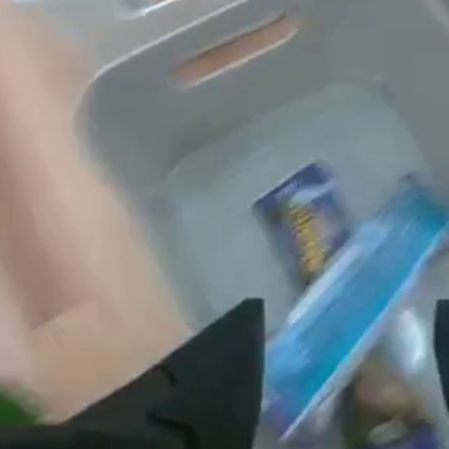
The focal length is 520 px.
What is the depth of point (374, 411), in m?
0.231
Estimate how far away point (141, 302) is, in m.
0.256
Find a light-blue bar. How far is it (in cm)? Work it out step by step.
Position in the image: (355, 315)
Edge pixels: (266, 423), (435, 194)
Size in the image = √((435 − 266)² + (423 − 194)²) = 285 px
Real size ≈ 12.9 cm
Distance = focal length × real size / size in the image = 520 × 12.9 / 285 = 23.5 cm
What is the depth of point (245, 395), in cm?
8.5
